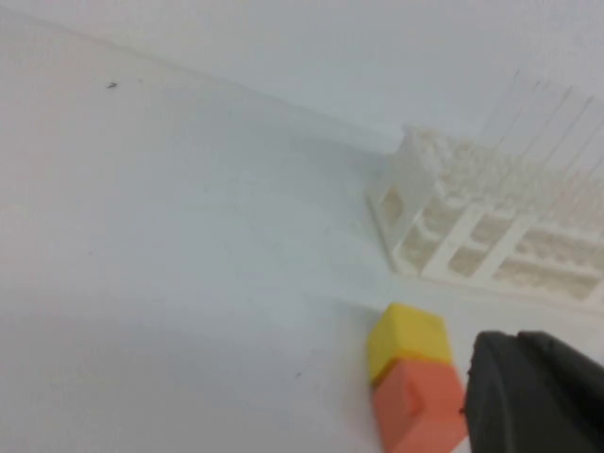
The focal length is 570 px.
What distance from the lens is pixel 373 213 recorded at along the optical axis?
51.3 cm

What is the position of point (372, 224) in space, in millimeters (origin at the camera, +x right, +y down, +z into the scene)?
(59, -7, 499)

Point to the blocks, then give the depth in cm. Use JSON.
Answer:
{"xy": [411, 377], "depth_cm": 30.1}

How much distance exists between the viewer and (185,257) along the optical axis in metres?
0.38

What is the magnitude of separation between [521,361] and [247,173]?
1.366 feet

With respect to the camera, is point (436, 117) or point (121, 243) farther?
point (436, 117)

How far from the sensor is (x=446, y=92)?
62.4 cm

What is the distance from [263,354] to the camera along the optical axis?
13.00 inches

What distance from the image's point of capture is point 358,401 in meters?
0.32

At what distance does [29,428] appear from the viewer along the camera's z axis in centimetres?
24.6

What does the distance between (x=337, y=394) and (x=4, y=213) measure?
0.742ft

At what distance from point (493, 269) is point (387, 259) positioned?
3.27 inches

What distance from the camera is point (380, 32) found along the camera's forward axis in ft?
1.91

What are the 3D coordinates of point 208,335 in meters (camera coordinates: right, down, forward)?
(-0.055, 0.059, 0.327)

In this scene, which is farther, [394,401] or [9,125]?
[9,125]

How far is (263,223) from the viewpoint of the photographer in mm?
446
